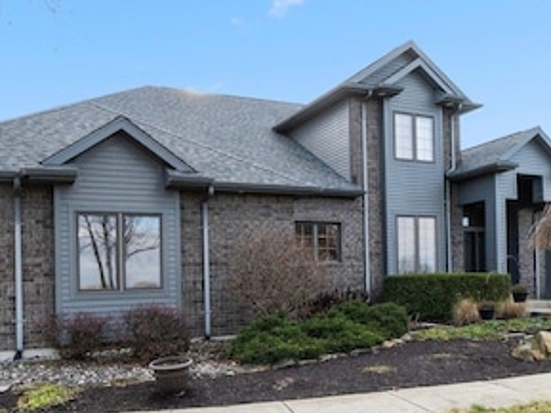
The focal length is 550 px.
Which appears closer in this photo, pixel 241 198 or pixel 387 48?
pixel 241 198

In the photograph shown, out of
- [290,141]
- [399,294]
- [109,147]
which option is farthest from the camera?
[290,141]

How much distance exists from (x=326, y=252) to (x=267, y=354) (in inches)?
231

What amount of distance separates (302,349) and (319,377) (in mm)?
1228

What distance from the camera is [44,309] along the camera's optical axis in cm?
1107

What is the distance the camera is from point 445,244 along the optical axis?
17.2 metres

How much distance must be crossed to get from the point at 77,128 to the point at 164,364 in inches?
307

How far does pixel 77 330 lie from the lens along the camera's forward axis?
411 inches

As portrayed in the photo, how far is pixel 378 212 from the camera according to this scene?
15.9 metres

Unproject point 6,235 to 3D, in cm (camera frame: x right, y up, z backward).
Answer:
(-538, -56, -1084)

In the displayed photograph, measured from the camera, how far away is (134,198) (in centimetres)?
1177

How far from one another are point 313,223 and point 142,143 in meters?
5.24

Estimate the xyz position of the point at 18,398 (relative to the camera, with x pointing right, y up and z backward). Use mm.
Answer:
(-3539, -2625, -7574)

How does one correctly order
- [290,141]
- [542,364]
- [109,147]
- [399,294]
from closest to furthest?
[542,364] < [109,147] < [399,294] < [290,141]

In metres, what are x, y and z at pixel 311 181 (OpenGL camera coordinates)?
(0.93, 0.68, -14.59)

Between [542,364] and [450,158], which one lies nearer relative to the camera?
[542,364]

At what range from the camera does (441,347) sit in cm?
1054

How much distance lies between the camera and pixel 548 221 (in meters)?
13.1

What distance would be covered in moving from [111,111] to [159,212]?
183 inches

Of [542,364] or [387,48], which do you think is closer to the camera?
[542,364]

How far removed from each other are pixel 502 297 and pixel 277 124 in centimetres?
878

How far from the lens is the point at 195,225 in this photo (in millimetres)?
12682

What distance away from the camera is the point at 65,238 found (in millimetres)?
11123
